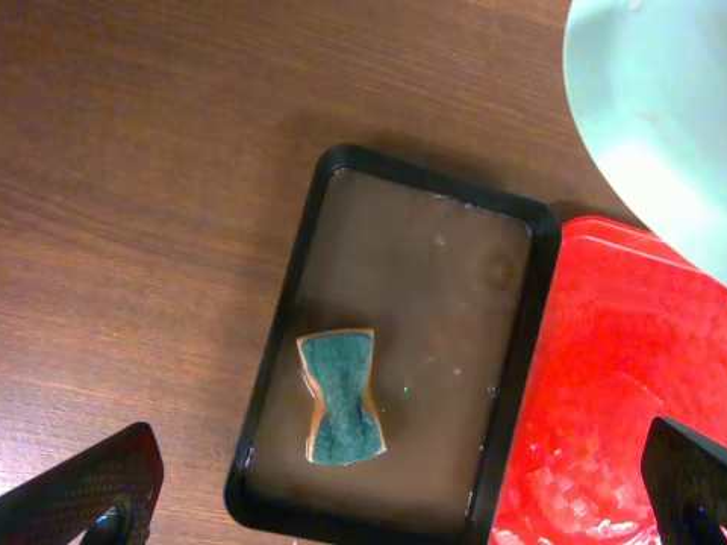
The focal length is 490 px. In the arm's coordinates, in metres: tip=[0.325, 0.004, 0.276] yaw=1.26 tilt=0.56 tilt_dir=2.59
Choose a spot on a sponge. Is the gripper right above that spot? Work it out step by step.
Sponge: pixel (346, 439)
Going straight down, the gripper lands at: (349, 352)
Gap right in the image ≈ -0.001 m
Gap up in the image ≈ -0.061 m
Image right, in the arm's axes = (cos(yaw), sin(yaw)) = (cos(1.26), sin(1.26)) = (0.306, 0.952)
Image up, in the arm's axes = (-sin(yaw), cos(yaw)) = (-0.952, 0.306)
Move = gap right × image right + gap up × image up = -0.001 × (0.306, 0.952) + (-0.061) × (-0.952, 0.306) = (0.058, -0.020) m
Target = tip + move = (0.325, 0.004) + (0.058, -0.020) = (0.383, -0.016) m
Length of the move = √(0.058² + (-0.020)²) = 0.061 m
Lined up (within 0.02 m)? 0.061 ≥ 0.02, so no
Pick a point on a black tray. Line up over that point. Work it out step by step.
Black tray: pixel (264, 513)
Going straight down, the gripper lands at: (349, 352)
Gap right in the image ≈ -0.056 m
Gap up in the image ≈ -0.113 m
Image right, in the arm's axes = (cos(yaw), sin(yaw)) = (cos(1.26), sin(1.26)) = (0.306, 0.952)
Image up, in the arm's axes = (-sin(yaw), cos(yaw)) = (-0.952, 0.306)
Move = gap right × image right + gap up × image up = -0.056 × (0.306, 0.952) + (-0.113) × (-0.952, 0.306) = (0.090, -0.088) m
Target = tip + move = (0.325, 0.004) + (0.090, -0.088) = (0.415, -0.084) m
Length of the move = √(0.090² + (-0.088)²) = 0.126 m
Lined up before moving (within 0.02 m)? 0.126 ≥ 0.02, so no
